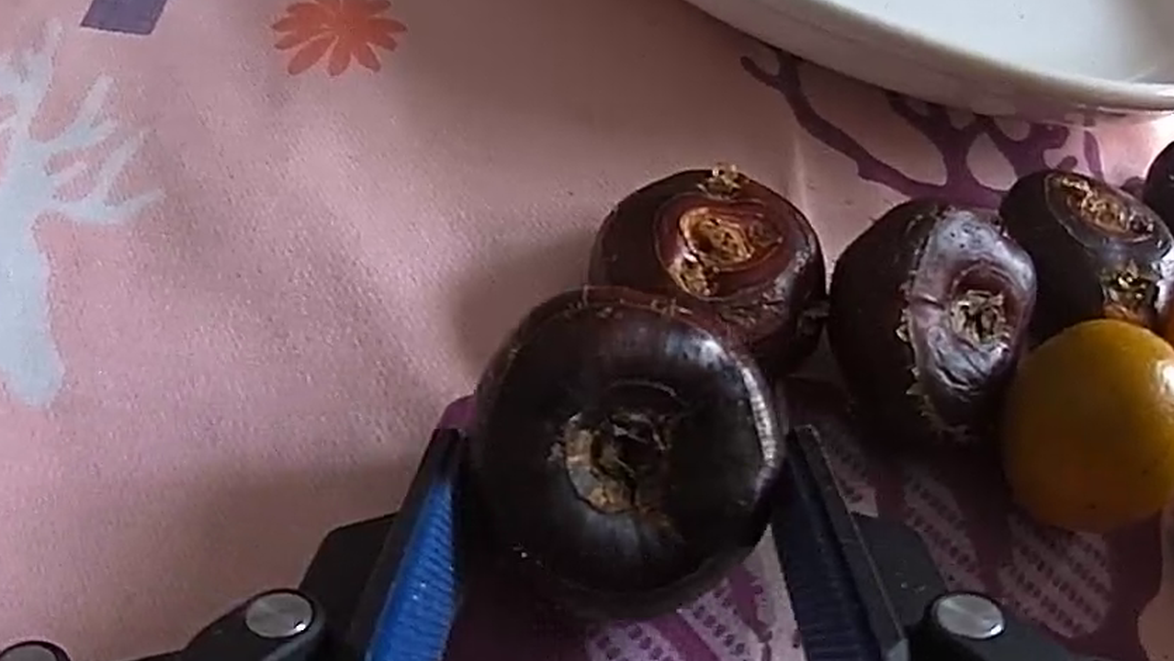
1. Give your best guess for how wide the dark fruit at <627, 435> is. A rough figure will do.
39mm wide.
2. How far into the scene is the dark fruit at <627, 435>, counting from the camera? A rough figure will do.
107mm.
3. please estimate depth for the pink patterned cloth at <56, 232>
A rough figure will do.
Close to 149mm.
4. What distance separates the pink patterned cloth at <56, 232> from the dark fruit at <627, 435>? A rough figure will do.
~125mm
